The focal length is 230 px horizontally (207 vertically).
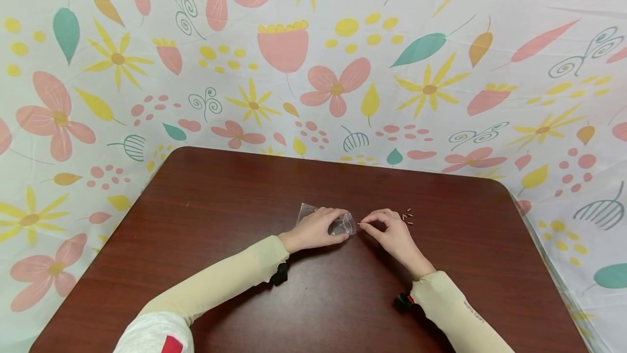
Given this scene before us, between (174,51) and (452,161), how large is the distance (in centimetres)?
72.1

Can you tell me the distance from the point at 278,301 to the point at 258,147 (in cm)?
45.1

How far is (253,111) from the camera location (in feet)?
1.808

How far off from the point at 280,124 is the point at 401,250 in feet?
1.344

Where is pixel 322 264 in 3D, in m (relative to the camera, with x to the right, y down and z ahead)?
(0.038, 0.215, 0.514)

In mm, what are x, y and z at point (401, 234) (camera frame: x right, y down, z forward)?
(189, 126, 455)

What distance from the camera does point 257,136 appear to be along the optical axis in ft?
2.113

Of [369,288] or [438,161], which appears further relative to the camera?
[438,161]

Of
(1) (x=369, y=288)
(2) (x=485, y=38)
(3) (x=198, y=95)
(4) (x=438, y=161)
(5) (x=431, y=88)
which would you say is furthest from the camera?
(4) (x=438, y=161)

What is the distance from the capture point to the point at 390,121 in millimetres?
531

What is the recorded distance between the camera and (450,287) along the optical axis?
395 mm

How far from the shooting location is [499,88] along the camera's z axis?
0.398 meters

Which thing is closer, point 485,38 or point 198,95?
point 485,38

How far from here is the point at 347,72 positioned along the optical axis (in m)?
0.436

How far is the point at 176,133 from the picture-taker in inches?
27.04

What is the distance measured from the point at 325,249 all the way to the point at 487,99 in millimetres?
458

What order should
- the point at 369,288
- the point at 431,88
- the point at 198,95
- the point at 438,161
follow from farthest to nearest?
the point at 438,161 > the point at 198,95 > the point at 369,288 > the point at 431,88

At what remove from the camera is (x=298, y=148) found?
67.1 cm

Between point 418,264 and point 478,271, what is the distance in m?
0.193

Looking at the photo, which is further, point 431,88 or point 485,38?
point 431,88

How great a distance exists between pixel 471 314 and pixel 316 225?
301mm

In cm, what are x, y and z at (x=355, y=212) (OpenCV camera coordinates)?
(12.8, 10.1, 59.1)

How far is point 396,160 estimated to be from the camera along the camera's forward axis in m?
0.655
